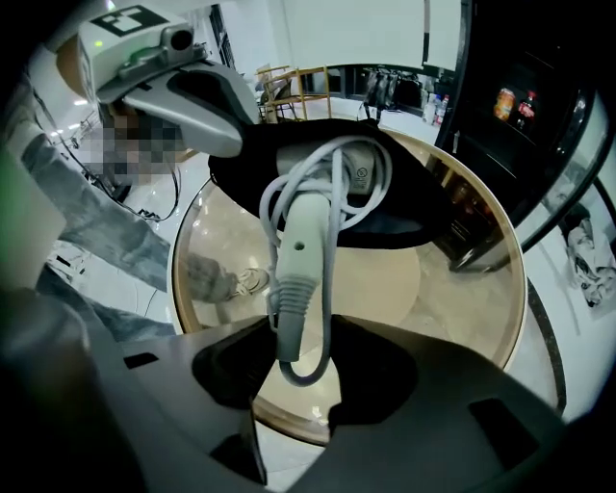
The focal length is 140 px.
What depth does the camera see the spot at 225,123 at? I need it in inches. 2.7 in
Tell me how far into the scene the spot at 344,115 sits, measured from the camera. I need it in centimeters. 104.0 cm
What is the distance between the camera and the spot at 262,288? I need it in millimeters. 585 mm
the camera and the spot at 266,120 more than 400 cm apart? No
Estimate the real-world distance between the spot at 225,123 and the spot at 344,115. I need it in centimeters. 150.0 cm
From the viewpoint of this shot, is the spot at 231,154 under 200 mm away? Yes
